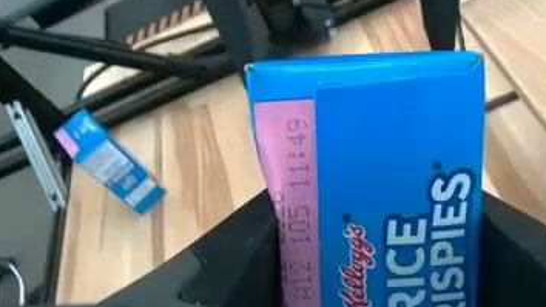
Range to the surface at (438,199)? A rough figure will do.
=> Close to 0.09 metres.
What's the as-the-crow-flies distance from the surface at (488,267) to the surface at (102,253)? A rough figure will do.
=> They're about 0.60 metres apart.
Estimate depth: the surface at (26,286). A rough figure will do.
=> It's 1.81 metres away.
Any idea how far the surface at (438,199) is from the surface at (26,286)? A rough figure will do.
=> Roughly 1.98 metres.
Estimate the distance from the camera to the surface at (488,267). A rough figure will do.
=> That's 0.08 metres.
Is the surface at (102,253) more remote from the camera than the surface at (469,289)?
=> yep
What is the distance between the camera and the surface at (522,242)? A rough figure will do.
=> Estimated at 0.07 metres.
